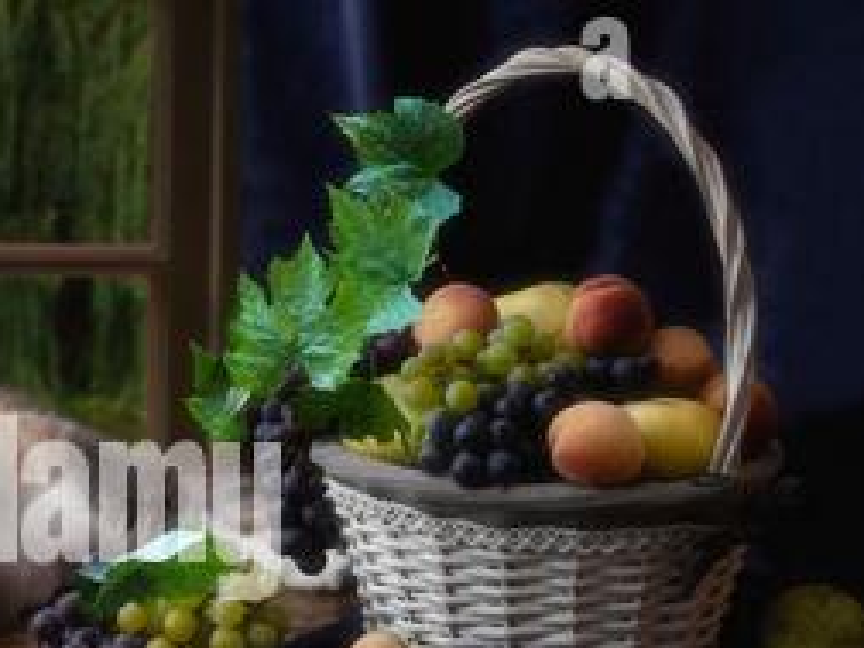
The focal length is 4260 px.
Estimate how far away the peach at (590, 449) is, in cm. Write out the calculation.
Edges: (546, 444), (644, 444)
Physical size ≈ 6.5 cm
Apparent size = 644 − 546 = 98 px
Distance from the camera = focal length × physical size / apparent size = 4260 × 6.5 / 98 = 282.6 cm
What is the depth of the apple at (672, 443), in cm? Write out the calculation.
Edges: (630, 416), (720, 417)
Physical size ≈ 6.0 cm
Apparent size = √((720 − 630)² + (417 − 416)²) = 90 px
Distance from the camera = focal length × physical size / apparent size = 4260 × 6.0 / 90 = 284.0 cm
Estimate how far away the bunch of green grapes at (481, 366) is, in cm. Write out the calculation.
Edges: (395, 400), (552, 333)
Physical size ≈ 11.6 cm
Apparent size = √((552 − 395)² + (400 − 333)²) = 171 px
Distance from the camera = focal length × physical size / apparent size = 4260 × 11.6 / 171 = 289.0 cm
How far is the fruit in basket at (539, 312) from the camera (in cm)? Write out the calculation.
Edges: (495, 303), (571, 303)
Physical size ≈ 5.3 cm
Apparent size = 571 − 495 = 76 px
Distance from the camera = focal length × physical size / apparent size = 4260 × 5.3 / 76 = 297.1 cm
